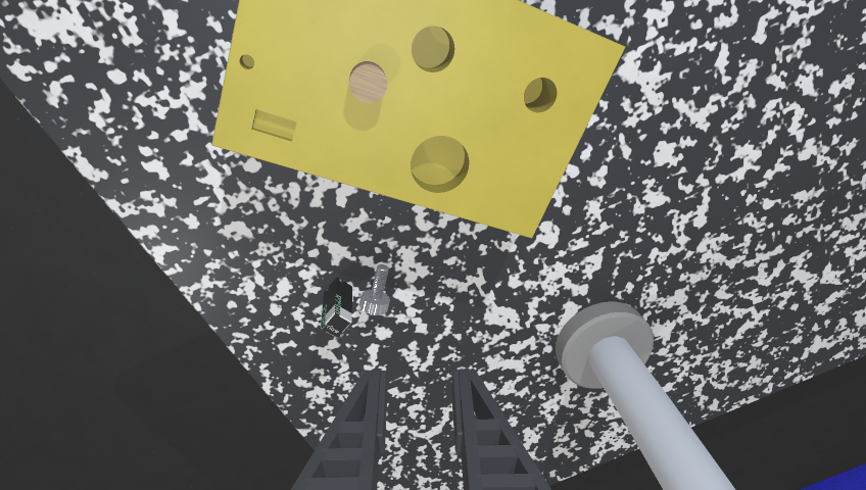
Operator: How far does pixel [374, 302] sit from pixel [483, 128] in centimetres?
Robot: 17.3
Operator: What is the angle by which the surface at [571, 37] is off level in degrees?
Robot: 0
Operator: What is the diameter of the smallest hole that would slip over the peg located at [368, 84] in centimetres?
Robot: 2.1
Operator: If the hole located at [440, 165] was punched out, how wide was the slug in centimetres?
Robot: 3.7
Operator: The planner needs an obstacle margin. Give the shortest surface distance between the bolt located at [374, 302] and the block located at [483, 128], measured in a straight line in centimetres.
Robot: 7.7
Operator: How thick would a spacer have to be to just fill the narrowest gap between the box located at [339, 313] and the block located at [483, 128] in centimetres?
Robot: 10.2
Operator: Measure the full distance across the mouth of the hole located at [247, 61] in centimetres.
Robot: 0.8
